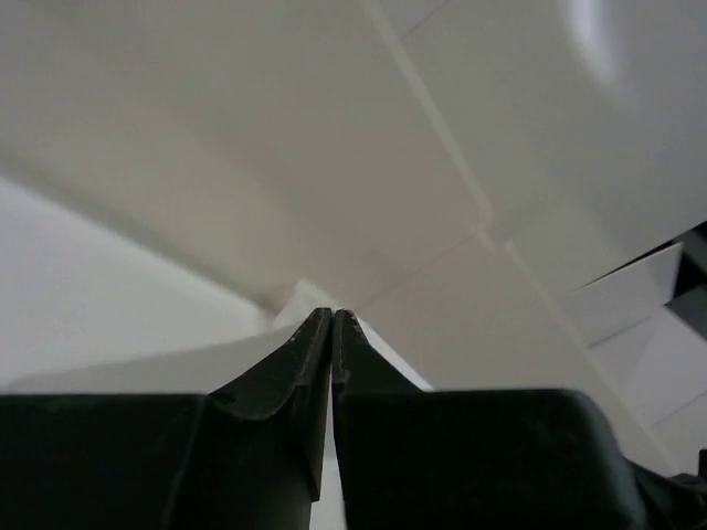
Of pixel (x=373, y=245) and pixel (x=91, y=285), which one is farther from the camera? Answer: pixel (x=373, y=245)
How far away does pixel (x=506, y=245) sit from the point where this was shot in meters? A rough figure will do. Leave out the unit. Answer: 1.03
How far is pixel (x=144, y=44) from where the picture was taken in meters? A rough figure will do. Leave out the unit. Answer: 0.55
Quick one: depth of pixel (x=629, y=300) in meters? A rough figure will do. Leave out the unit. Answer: 1.65
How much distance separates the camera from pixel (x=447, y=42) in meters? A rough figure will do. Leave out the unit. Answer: 0.69
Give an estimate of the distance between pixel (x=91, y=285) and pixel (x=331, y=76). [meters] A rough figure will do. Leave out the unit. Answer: 0.46
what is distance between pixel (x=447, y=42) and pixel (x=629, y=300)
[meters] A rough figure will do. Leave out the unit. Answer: 1.43
